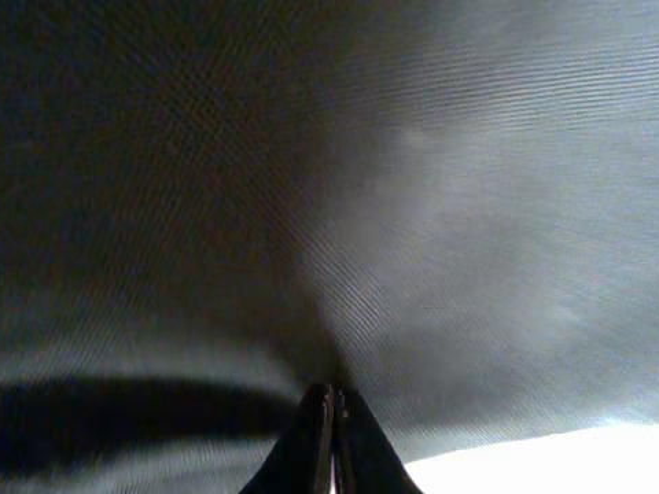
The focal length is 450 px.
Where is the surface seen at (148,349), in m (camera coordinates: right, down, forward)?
(-0.036, 0.020, 0.088)

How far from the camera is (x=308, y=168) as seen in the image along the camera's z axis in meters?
0.075

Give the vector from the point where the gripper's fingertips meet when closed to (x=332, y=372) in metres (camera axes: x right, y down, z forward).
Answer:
(0.000, -0.006, 0.003)

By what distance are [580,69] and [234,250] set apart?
0.066m

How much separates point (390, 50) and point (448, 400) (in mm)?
84

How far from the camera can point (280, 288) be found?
0.285ft

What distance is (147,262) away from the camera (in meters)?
0.080

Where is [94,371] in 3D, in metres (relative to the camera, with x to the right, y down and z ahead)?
(-0.047, 0.025, 0.089)

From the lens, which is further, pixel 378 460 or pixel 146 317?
pixel 146 317

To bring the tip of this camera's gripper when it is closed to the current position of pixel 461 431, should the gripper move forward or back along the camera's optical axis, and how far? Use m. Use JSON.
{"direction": "forward", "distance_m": 0.023}

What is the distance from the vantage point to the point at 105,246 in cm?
7.8

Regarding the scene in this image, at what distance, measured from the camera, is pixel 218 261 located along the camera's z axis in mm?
83

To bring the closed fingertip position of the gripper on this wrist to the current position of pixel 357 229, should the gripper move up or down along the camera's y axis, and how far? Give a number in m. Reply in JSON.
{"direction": "up", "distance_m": 0.037}

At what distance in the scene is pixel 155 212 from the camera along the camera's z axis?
76 mm

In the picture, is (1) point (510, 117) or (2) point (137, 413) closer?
(1) point (510, 117)

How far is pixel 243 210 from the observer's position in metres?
0.078

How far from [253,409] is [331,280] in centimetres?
3.7

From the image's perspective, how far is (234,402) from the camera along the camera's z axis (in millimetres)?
98

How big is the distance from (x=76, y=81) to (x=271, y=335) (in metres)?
0.056

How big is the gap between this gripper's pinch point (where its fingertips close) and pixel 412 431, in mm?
30

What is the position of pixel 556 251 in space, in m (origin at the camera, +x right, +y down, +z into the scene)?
(0.048, 0.001, 0.093)

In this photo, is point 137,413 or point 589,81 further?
point 137,413

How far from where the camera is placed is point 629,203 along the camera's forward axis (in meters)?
0.089

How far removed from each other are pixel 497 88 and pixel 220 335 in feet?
0.223
